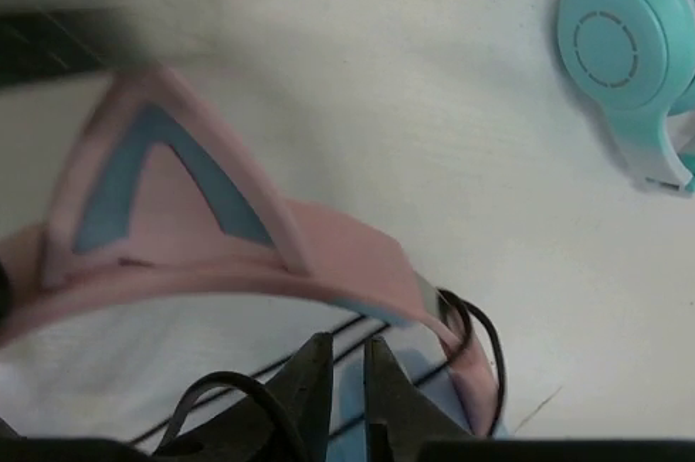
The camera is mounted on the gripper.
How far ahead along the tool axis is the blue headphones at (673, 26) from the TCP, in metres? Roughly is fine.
Estimated 0.12m.
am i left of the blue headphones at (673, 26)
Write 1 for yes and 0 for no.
1
